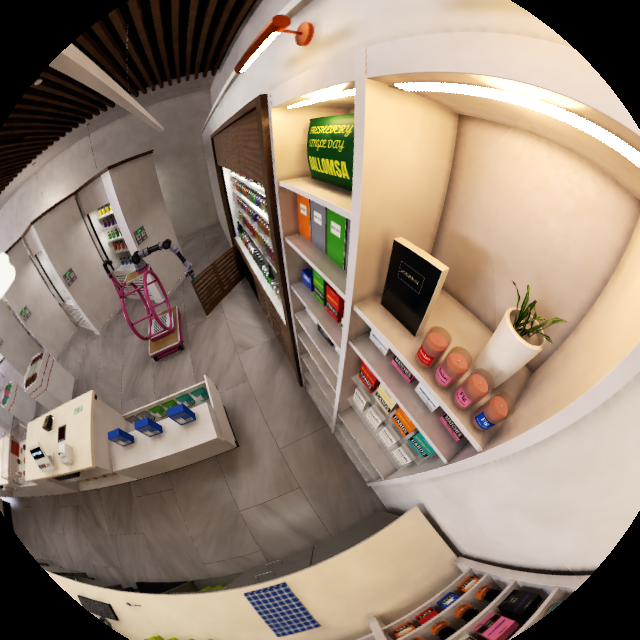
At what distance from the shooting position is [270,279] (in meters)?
2.160

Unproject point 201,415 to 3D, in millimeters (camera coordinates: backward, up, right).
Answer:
(-1383, -699, -868)

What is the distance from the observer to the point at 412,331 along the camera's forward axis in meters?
0.596

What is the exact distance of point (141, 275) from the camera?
2.028 meters

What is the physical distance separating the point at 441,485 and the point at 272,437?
163.5 centimetres

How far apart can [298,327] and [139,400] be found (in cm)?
230.8

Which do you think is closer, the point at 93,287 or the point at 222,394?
the point at 222,394

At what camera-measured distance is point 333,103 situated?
54.4 cm

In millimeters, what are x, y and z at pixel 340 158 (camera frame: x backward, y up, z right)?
(-542, 477, 60)

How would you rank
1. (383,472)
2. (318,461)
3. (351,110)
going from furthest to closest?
1. (318,461)
2. (383,472)
3. (351,110)

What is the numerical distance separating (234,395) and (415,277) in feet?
7.144

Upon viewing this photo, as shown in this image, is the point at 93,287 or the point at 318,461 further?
the point at 93,287

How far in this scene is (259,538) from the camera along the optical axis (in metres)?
1.184

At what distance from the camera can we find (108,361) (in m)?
2.332

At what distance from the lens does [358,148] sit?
37.0cm

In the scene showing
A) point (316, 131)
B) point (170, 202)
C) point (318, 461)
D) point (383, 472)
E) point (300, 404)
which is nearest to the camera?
point (316, 131)

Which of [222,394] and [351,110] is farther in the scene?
[222,394]

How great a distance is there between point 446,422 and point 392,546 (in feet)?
2.375

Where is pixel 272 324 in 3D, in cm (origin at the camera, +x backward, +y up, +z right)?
(-250.1, -5.1, -53.7)

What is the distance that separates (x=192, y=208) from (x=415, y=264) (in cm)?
628.5

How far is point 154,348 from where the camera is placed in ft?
7.560

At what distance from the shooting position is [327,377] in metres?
1.322

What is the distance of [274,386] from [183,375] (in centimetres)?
115.6
